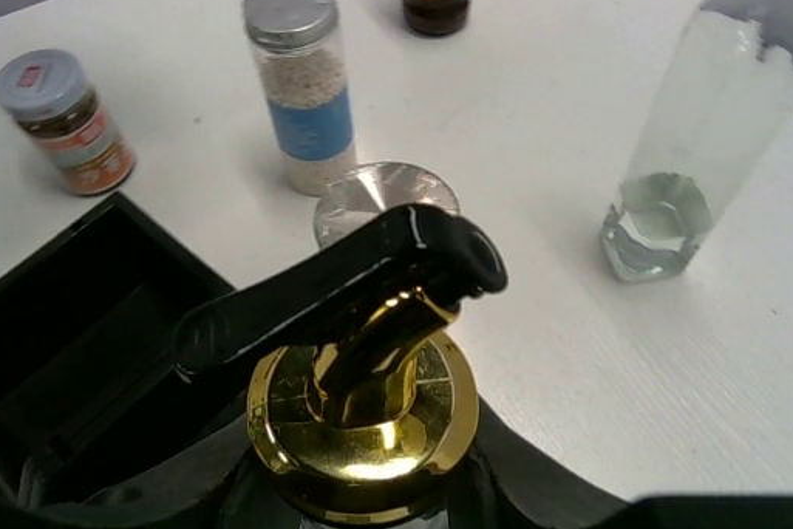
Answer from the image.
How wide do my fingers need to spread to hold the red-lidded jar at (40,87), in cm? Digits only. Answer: 5.7
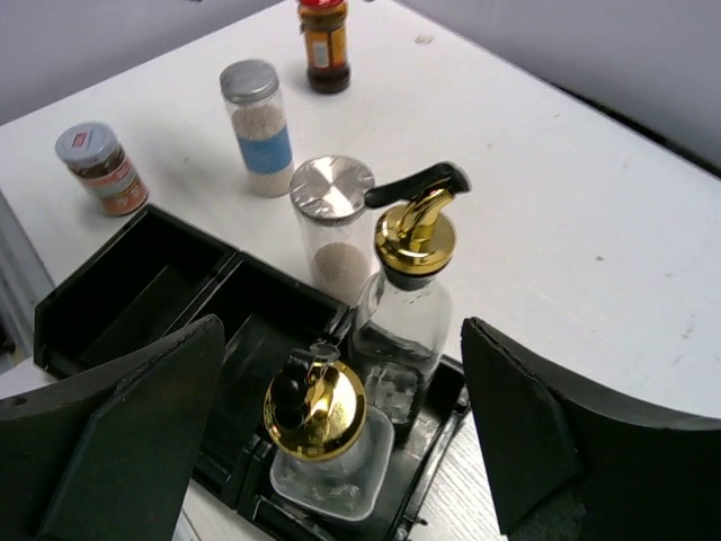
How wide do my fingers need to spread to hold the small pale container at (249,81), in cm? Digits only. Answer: 5.4
